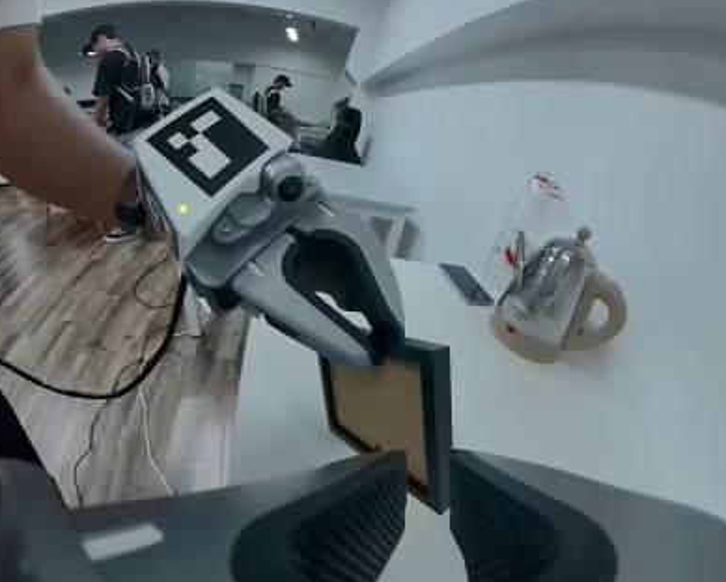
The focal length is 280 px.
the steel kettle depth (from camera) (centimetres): 39
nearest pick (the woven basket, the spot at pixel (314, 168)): Woven basket not visible
